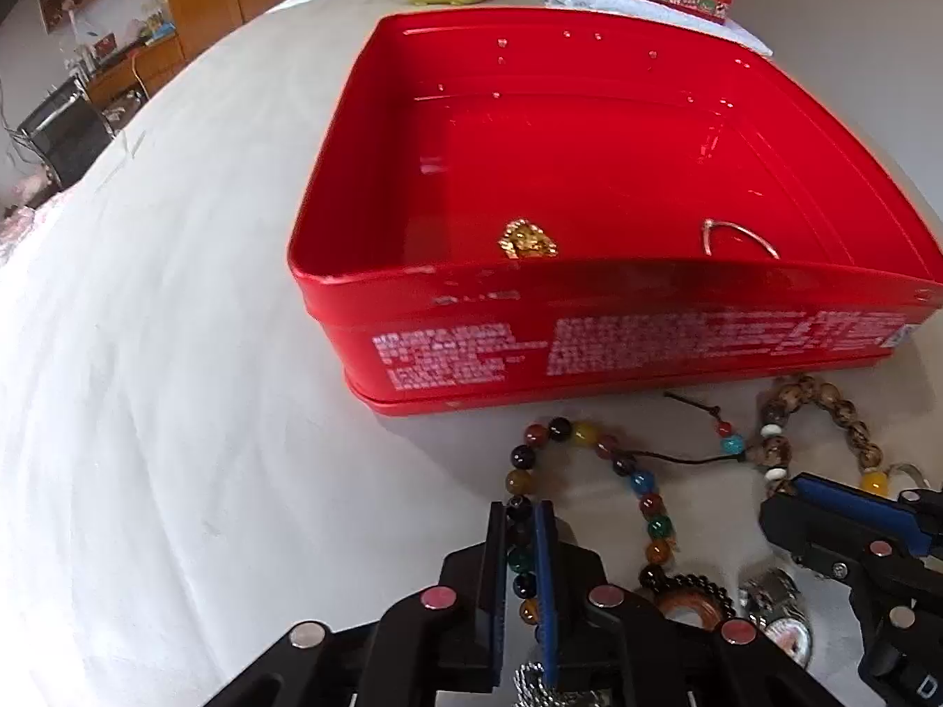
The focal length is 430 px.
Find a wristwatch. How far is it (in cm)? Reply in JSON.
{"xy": [769, 598], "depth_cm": 11.0}
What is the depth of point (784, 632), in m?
0.104
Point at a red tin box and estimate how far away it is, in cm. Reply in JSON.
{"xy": [622, 133], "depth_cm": 21.5}
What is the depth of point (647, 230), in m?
0.176
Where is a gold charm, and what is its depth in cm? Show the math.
Pixel: (525, 239)
Edges: (498, 240), (549, 236)
Size in the image = sqrt((549 - 498)**2 + (240 - 236)**2) = 51 px
Physical size ~ 2.1 cm
Distance = focal length * physical size / size in the image = 430 * 2.1 / 51 = 17.7 cm
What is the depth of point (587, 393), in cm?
14.1
